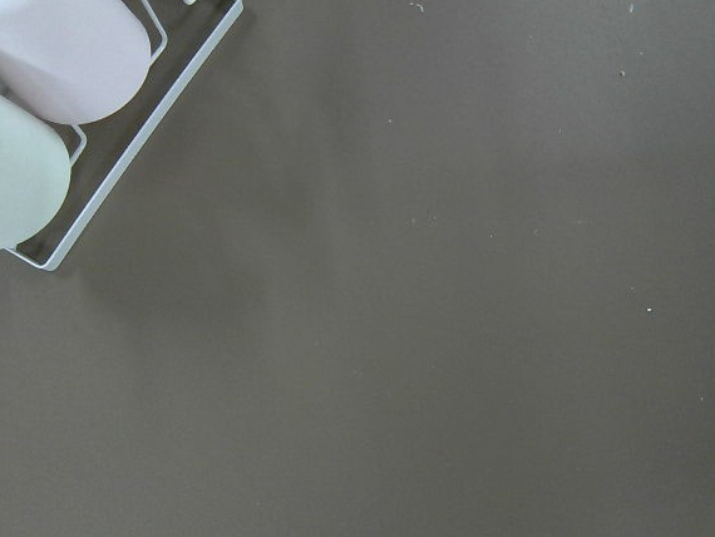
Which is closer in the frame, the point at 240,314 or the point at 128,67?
the point at 128,67

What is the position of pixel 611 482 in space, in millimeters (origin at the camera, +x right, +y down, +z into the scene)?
(168, 142, 386)

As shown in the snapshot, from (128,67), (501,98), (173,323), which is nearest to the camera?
(128,67)

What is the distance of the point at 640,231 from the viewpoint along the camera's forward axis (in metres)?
0.413

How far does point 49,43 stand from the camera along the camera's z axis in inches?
10.22

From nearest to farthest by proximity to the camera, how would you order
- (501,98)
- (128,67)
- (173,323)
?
1. (128,67)
2. (173,323)
3. (501,98)

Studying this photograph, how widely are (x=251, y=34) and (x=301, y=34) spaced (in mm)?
35

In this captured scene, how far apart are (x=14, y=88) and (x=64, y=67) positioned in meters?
0.032

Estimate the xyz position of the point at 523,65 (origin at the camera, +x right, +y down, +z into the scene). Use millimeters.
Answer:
(122, -148, 424)

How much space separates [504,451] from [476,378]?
5.0 cm

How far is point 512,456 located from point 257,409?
16.8cm

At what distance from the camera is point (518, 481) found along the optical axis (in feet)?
1.249

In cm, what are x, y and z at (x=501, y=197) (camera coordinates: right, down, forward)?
(10.1, -5.0, 40.7)

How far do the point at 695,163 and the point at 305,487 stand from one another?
35.8 centimetres

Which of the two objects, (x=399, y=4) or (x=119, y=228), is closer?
(x=119, y=228)

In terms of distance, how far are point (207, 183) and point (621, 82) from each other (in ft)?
1.016

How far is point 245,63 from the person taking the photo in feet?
1.331

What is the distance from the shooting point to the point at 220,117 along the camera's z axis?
39.8cm

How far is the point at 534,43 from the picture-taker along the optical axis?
427 mm

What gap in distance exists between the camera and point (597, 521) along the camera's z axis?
38.1 cm

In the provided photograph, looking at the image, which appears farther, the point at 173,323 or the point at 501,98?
the point at 501,98

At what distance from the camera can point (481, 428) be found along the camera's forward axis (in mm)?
383

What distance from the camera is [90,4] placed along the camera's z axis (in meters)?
0.267
